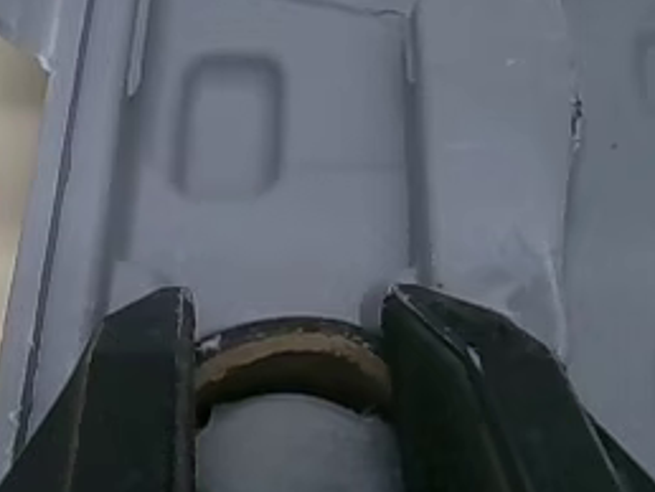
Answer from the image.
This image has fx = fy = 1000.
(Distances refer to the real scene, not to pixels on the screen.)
distance from the spot at (x=448, y=305) to the spot at (x=331, y=257) = 2.4 centimeters.
range the spot at (x=392, y=102) to the spot at (x=168, y=11) = 3.2 centimeters.
the spot at (x=168, y=11) farther than the spot at (x=128, y=391) by = 5.3 centimeters.
the spot at (x=331, y=257) or the spot at (x=448, y=305) in front = The spot at (x=448, y=305).
